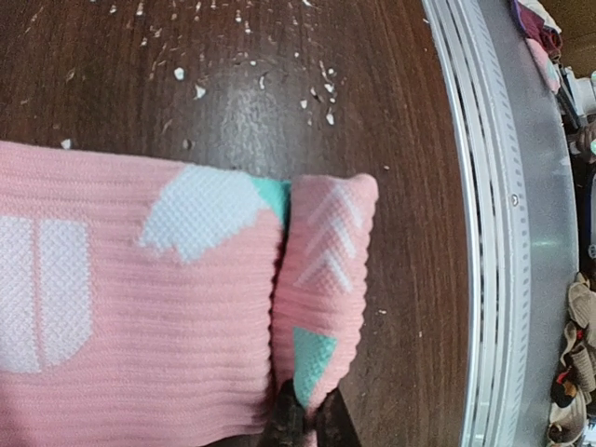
how far is the spot at (423, 26) from the spot at (151, 298) in real life
[metres]
0.226 m
I'm checking: the spot at (151, 298) further than 0.13 m from the camera? True or false?
false
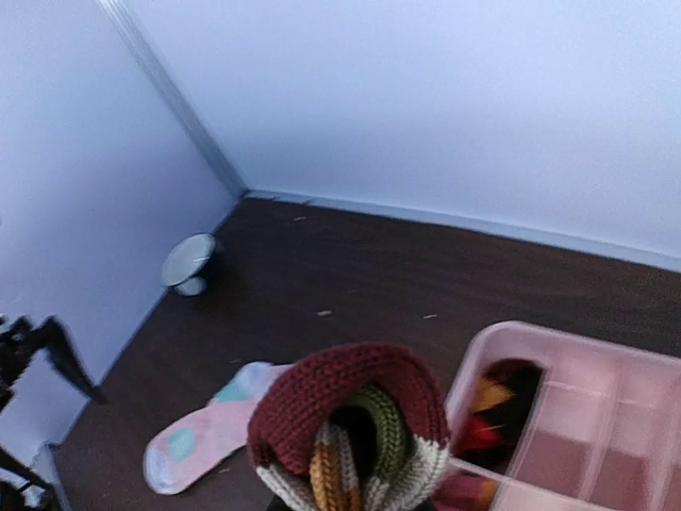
how far is the spot at (95, 43) from the spot at (553, 226) in real life
[metres]
0.801 m
I'm checking: the spot at (608, 147) further than 0.1 m from the camera? True or false?
true
